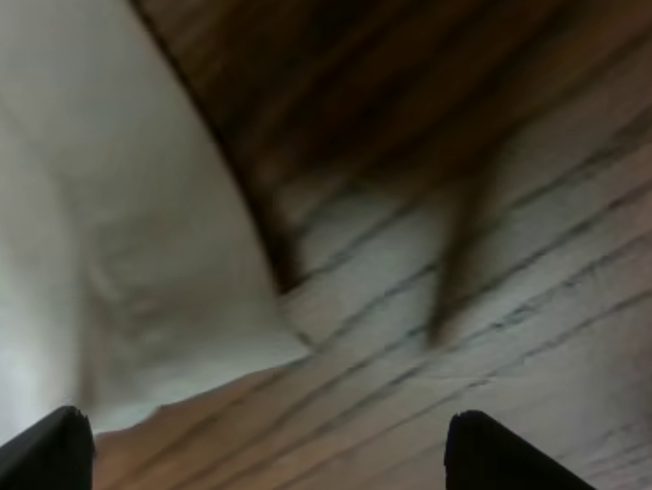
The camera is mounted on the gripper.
the surface at (247, 188) distance from lens (cm) = 9.7
distance from camera to the surface at (499, 139) (cm) = 9.2
farthest of the surface at (404, 172) and the surface at (546, 448) = surface at (546, 448)
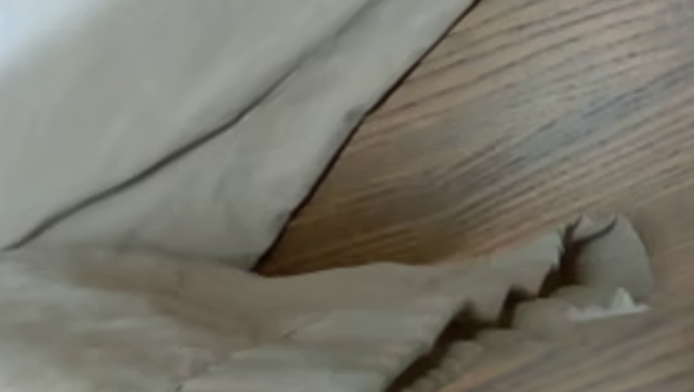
the surface at (192, 137) distance from lens (cm) = 39.9
distance from camera to the surface at (623, 249) (cm) = 32.7
farthest of the surface at (266, 45) and the surface at (665, 289) = surface at (266, 45)
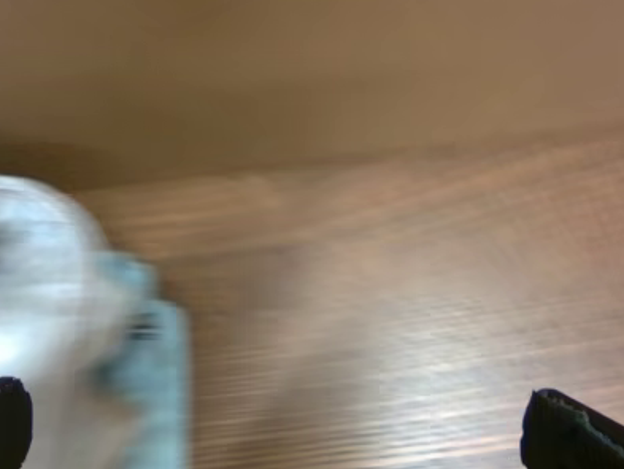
the surface at (159, 158) distance from lens (cm) = 26.5
distance from camera to the surface at (173, 313) (cm) = 27.0
farthest of the surface at (48, 148) and the surface at (184, 256) = surface at (184, 256)
